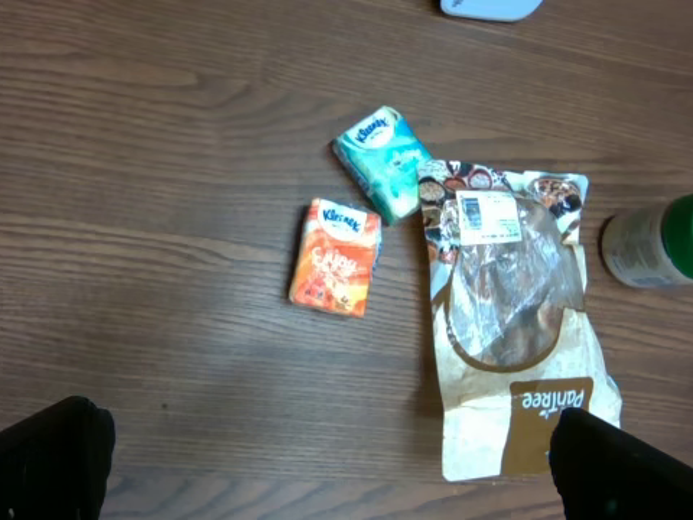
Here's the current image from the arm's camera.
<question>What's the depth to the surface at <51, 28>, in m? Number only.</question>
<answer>0.317</answer>
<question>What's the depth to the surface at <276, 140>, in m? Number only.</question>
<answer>0.349</answer>
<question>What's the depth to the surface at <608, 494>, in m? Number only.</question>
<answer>0.079</answer>
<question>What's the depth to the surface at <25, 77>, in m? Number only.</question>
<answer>0.308</answer>
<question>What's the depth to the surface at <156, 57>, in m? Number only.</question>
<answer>0.334</answer>
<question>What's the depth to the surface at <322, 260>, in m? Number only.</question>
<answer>0.315</answer>
